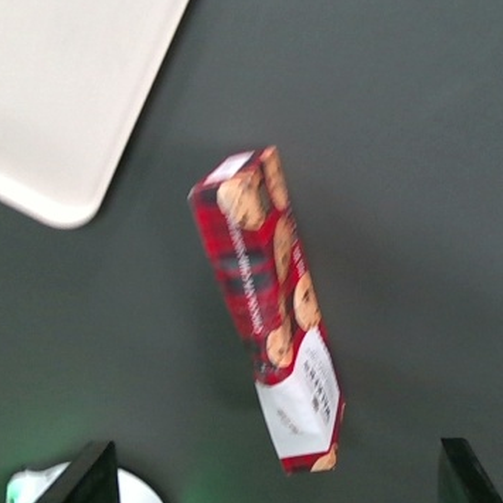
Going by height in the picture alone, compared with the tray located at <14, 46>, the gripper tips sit lower.
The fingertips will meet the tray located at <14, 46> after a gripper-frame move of 198 mm left, 168 mm up and 254 mm forward.
